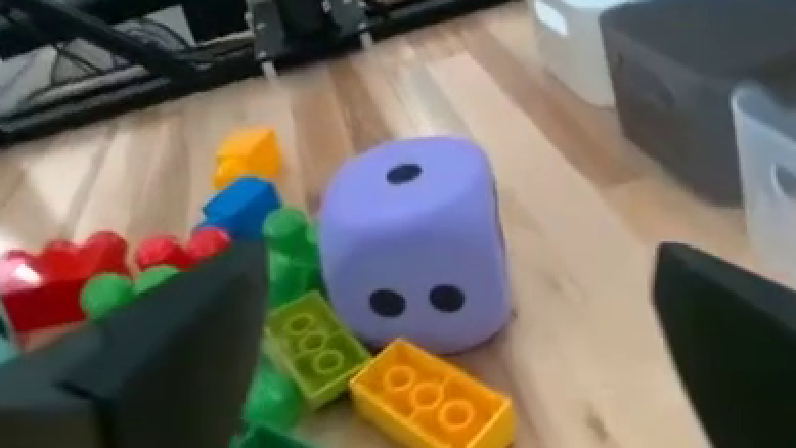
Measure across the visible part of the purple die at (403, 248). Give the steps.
True span ≈ 8.1 cm
Edge pixels: (321, 258), (502, 238)
Apparent span = √((502 − 321)² + (258 − 238)²) = 182 px
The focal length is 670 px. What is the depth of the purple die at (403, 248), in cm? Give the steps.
Distance = focal length × true span / apparent span = 670 × 8.1 / 182 = 29.8 cm
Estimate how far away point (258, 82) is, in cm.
68.6
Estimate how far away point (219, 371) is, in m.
0.085
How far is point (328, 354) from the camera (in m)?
0.303
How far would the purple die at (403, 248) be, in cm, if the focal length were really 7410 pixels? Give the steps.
Distance = focal length × true span / apparent span = 7410 × 8.1 / 182 = 329.8 cm
